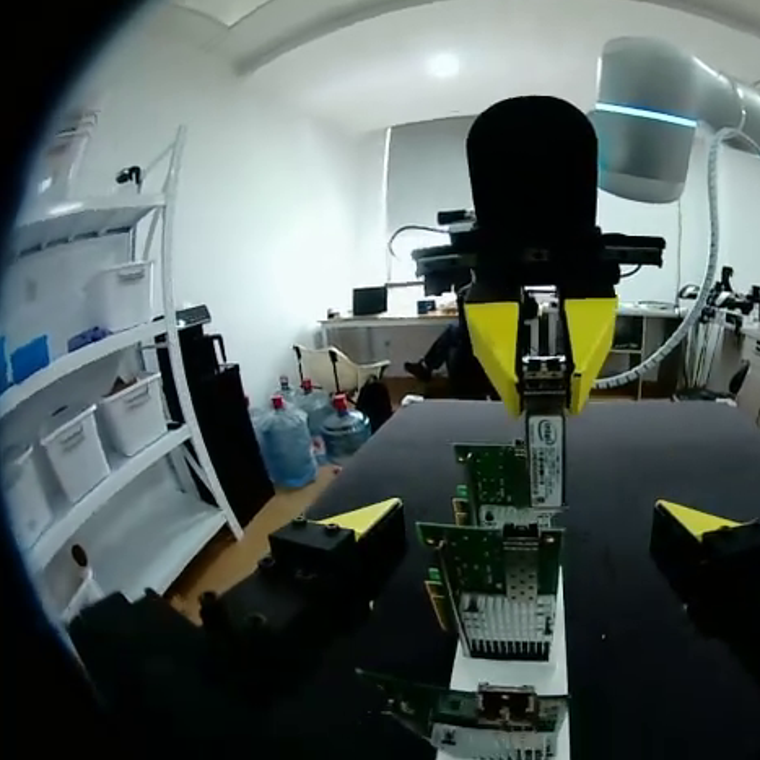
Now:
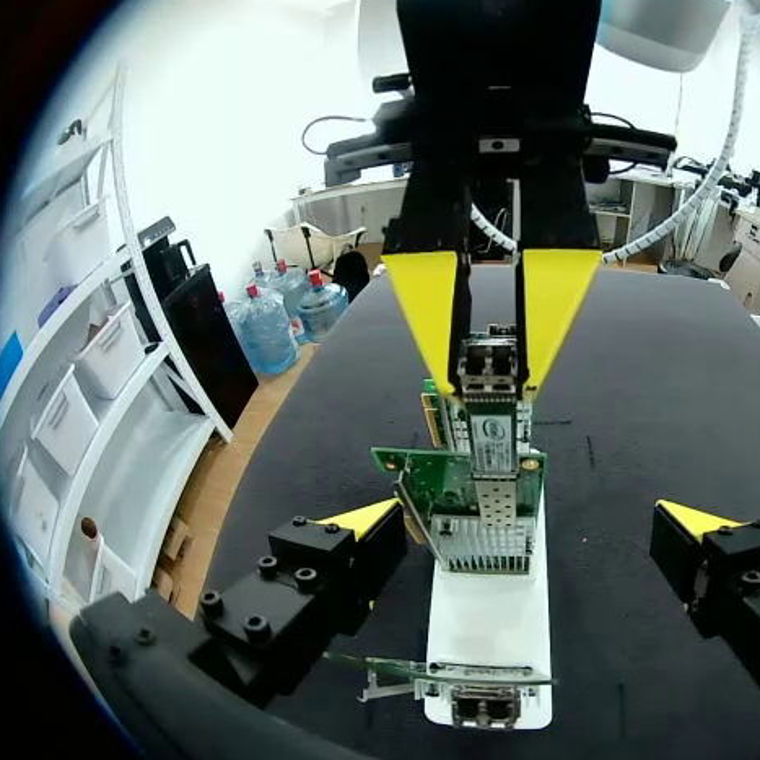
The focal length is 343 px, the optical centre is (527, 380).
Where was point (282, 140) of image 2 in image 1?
[315, 261]
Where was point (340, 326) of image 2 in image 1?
[370, 445]
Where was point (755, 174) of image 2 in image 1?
[755, 290]
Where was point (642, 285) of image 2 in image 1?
[654, 410]
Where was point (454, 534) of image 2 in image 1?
[480, 611]
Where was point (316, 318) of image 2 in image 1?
[339, 441]
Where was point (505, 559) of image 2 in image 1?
[526, 644]
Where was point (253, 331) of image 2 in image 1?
[274, 441]
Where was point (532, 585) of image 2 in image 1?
[552, 669]
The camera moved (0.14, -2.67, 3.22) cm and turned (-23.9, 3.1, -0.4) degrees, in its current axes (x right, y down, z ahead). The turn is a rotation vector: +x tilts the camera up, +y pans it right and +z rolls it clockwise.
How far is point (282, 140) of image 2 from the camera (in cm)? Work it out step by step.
Match in image 1: (315, 261)
Lens distortion: too large to triangulate
Depth ≈ 155.5 cm
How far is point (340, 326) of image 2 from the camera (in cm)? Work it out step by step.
Match in image 1: (370, 445)
Lens distortion: too large to triangulate
Depth ≈ 45.0 cm
